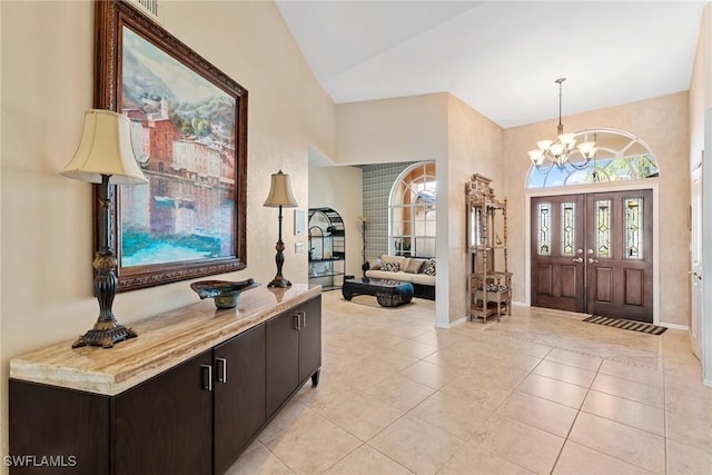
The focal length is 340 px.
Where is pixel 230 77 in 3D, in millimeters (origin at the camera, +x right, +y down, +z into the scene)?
(-1010, -1293, 2758)

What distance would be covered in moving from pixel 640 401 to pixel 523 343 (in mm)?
1529

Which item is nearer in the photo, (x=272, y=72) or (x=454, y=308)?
(x=272, y=72)

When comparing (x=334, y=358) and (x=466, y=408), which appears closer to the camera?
(x=466, y=408)

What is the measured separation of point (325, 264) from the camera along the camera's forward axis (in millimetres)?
8875

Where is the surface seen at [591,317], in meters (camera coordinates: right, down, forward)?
(3.81, 1.30, 5.54)

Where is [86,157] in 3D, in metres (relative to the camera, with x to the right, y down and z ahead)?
(-1.07, -0.32, 1.35)

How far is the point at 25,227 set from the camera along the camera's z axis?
1.38 m

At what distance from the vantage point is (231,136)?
9.00 ft

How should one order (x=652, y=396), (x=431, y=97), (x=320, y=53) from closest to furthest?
(x=652, y=396) → (x=320, y=53) → (x=431, y=97)

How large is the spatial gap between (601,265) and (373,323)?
3876 millimetres

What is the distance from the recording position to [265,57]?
129 inches

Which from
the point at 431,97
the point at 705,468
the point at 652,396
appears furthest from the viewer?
the point at 431,97

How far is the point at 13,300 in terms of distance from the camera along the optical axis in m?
1.34

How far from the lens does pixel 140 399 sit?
1297 millimetres

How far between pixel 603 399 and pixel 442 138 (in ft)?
11.8

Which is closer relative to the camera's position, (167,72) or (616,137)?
(167,72)

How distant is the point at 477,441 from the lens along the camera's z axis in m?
2.24

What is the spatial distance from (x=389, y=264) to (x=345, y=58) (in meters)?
5.22

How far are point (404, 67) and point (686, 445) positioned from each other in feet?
14.2

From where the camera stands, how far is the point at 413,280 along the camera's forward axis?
7426 millimetres

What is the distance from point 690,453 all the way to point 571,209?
177 inches

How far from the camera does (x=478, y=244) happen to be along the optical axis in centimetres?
566
